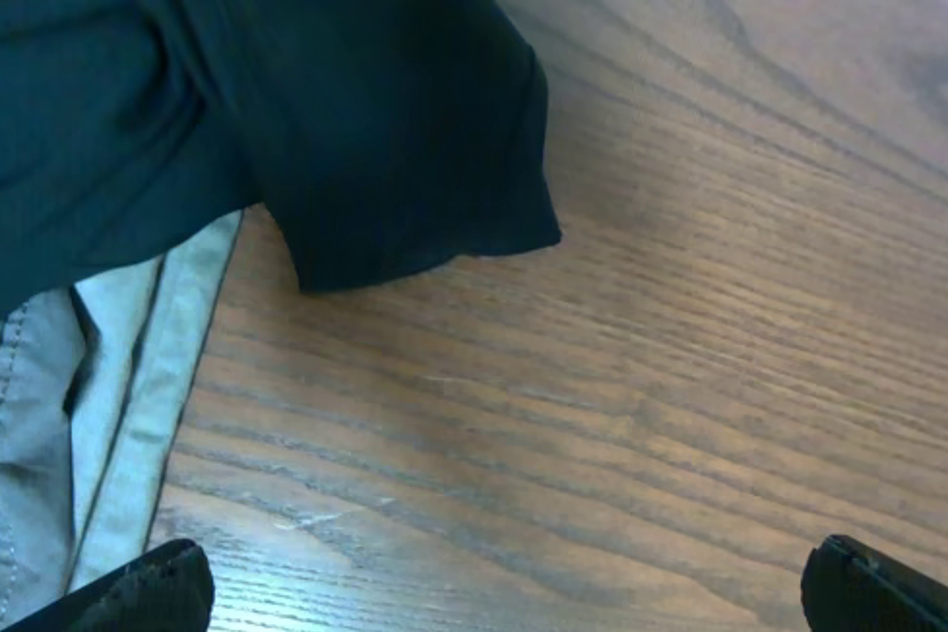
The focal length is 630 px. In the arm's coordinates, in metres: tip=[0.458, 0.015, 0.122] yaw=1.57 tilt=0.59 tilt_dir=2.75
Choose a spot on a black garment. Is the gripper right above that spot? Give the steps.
Black garment: pixel (99, 119)
Spot straight below the gripper: (415, 476)
Gap right in the picture ≈ -0.092 m
Gap up in the picture ≈ 0.101 m
Picture right, in the arm's axes = (cos(yaw), sin(yaw)) = (cos(1.57), sin(1.57)) = (0.001, 1.000)
Picture up, in the arm's axes = (-sin(yaw), cos(yaw)) = (-1.000, 0.001)
Move = gap right · picture right + gap up · picture up = -0.092 · (0.001, 1.000) + 0.101 · (-1.000, 0.001) = (-0.101, -0.092) m
New position = tip + move = (0.458, 0.015) + (-0.101, -0.092) = (0.357, -0.077) m
Length of the move = √((-0.101)² + (-0.092)²) = 0.137 m
Lined up (within 0.02 m)? 0.137 ≥ 0.02, so no
